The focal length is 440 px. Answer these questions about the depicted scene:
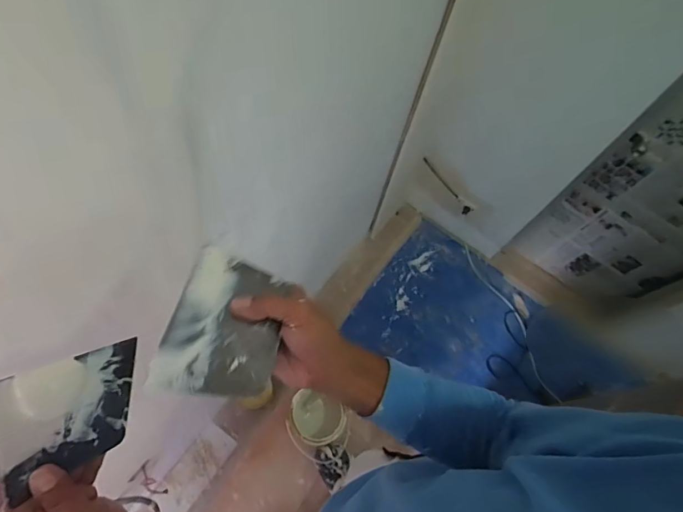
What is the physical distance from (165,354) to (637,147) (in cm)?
180.7

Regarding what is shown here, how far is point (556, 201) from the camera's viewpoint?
2163 millimetres

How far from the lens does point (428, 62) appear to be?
1.39 meters

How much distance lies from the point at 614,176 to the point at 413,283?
1.14 m

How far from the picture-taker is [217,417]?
82.82 inches

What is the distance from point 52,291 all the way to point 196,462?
5.621 ft

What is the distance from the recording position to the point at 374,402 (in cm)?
42.6

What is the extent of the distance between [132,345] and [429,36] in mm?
1248

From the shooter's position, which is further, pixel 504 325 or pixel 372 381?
pixel 504 325

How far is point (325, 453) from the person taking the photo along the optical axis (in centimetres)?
143.4

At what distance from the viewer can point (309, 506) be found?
1.40 m

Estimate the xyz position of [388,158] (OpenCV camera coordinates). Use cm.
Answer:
(20.1, -41.9, 188.0)

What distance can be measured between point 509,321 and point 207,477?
1.77 metres

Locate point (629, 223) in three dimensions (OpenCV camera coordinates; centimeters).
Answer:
(125.6, -14.3, 190.6)

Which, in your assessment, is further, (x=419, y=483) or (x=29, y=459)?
(x=419, y=483)

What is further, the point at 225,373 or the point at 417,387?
the point at 417,387

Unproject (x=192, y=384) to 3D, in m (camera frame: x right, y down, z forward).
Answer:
(-0.120, 0.103, 0.355)

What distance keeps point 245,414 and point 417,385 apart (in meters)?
1.87

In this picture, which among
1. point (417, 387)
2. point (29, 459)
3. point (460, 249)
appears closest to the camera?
point (29, 459)

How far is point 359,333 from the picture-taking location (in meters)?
2.37

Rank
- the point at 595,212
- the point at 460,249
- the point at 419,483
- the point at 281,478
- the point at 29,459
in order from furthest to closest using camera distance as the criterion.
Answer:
the point at 460,249 > the point at 595,212 > the point at 281,478 > the point at 419,483 > the point at 29,459

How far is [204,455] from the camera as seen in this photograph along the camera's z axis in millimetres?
2056

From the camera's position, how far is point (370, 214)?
229.2 centimetres
